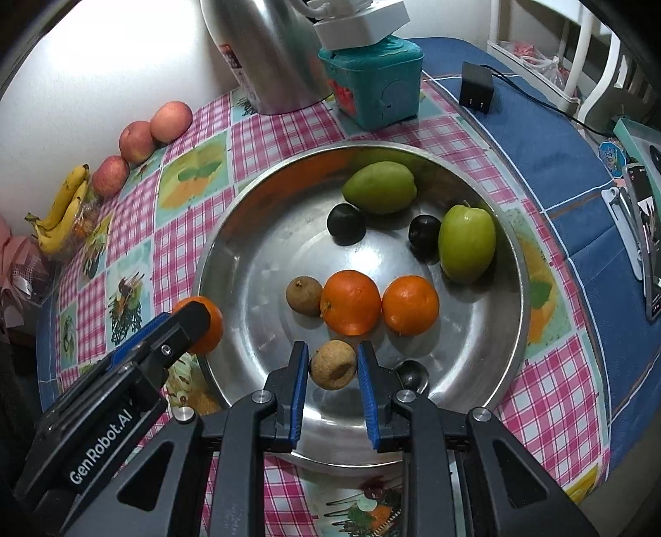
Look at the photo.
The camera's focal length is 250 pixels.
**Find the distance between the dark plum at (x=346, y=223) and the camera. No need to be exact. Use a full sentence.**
The dark plum at (x=346, y=223) lies at roughly 19 centimetres from the camera.

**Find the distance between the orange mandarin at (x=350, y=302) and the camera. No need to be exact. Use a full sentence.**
The orange mandarin at (x=350, y=302) lies at roughly 15 centimetres from the camera.

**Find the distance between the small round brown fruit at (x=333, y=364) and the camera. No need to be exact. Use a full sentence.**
The small round brown fruit at (x=333, y=364) lies at roughly 12 centimetres from the camera.

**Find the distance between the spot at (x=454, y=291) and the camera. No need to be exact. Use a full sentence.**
The spot at (x=454, y=291) lies at roughly 17 centimetres from the camera.

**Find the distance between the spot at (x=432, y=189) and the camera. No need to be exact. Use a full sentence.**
The spot at (x=432, y=189) lies at roughly 18 centimetres from the camera.

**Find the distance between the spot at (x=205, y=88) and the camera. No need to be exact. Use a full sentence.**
The spot at (x=205, y=88) lies at roughly 31 centimetres from the camera.

